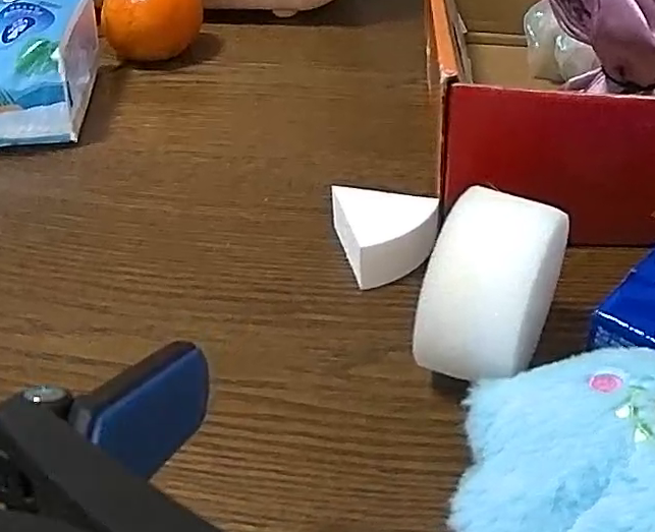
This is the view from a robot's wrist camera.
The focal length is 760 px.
<question>Answer this for the image: point (78,0) closer to the camera than point (458,355)?</question>
<answer>no</answer>
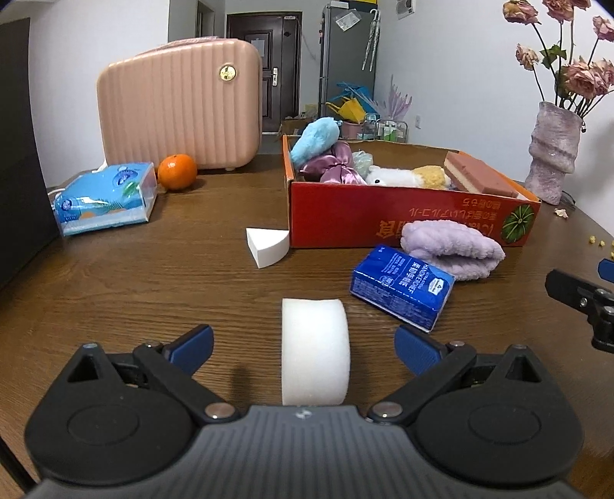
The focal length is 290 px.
<question>Answer this for the image: point (344,67) closer to the camera than point (332,325)?</question>
<answer>no</answer>
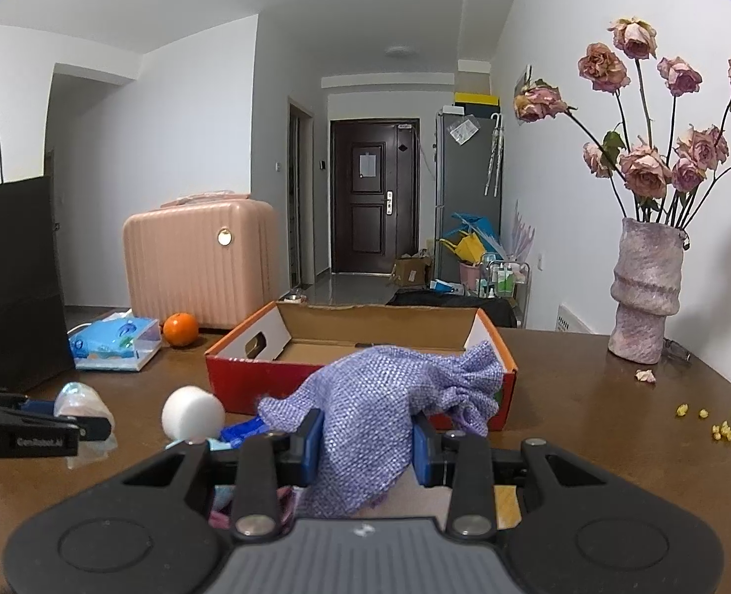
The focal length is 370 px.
<question>Answer this for the image: point (444,18) closer to the camera than point (118,325)?</question>
<answer>no</answer>
